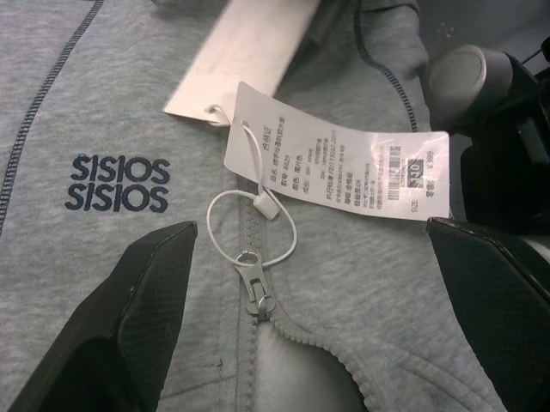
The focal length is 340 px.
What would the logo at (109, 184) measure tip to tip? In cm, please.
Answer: around 3.5 centimeters
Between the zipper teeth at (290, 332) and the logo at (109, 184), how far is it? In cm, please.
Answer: About 9.4 centimeters, straight-line.
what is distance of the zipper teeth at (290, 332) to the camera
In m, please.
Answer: The zipper teeth at (290, 332) sits about 0.124 meters away.
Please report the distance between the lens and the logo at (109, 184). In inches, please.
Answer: I'd say 5.5 inches.
